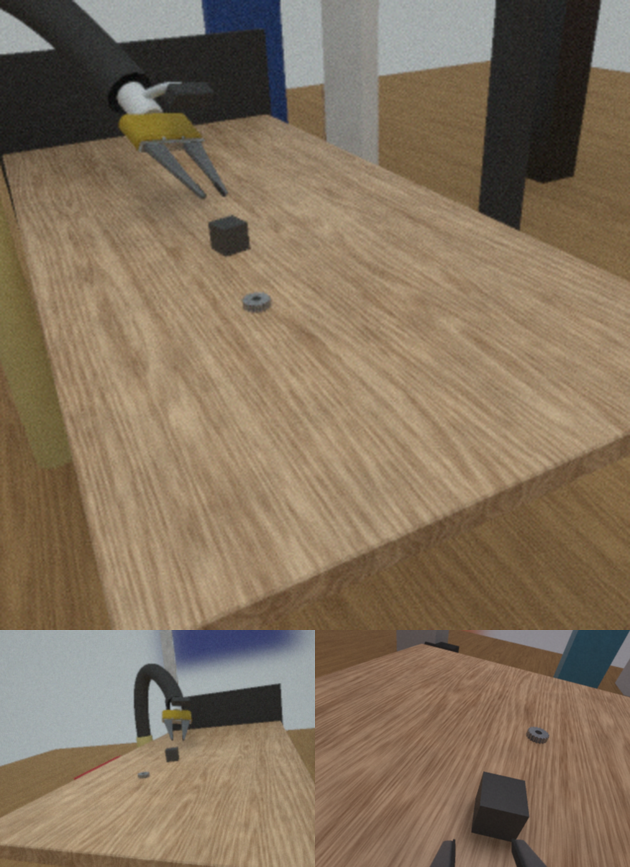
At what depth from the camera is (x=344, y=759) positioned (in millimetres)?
228

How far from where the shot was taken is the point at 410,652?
22.72 inches

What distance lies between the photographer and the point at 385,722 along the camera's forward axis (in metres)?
0.295

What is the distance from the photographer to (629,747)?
368 millimetres

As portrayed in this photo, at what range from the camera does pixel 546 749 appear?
0.317m

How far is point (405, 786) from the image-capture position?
21.5 cm

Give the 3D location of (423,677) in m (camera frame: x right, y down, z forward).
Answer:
(-0.107, -0.152, 0.449)

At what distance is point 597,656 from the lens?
5.222 feet

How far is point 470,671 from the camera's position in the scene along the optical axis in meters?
0.538

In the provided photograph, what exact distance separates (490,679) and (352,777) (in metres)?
0.393

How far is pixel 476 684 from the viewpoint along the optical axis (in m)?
0.470

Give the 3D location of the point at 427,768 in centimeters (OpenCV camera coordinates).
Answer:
(-5.2, 2.3, 24.1)

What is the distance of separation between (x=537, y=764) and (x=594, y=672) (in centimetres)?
170.8

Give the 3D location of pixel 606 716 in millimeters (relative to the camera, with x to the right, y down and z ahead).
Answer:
(276, -66, 455)

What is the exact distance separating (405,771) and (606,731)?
0.362m
